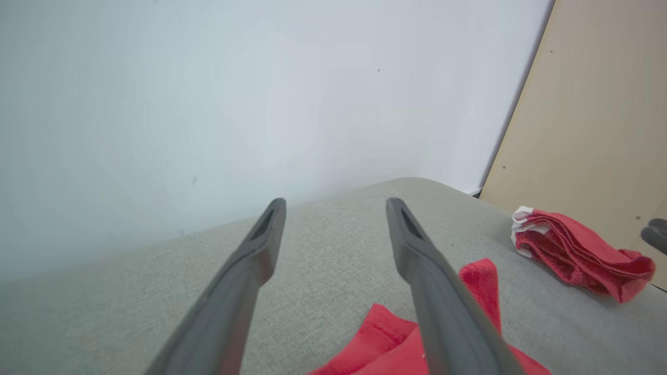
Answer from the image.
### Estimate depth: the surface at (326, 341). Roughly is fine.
0.17 meters.

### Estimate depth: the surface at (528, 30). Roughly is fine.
0.91 meters.

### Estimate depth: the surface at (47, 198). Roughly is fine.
0.29 meters.

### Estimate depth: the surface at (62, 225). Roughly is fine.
0.31 meters.

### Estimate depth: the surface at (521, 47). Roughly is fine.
0.92 meters.

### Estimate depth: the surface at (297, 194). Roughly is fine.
0.53 meters.

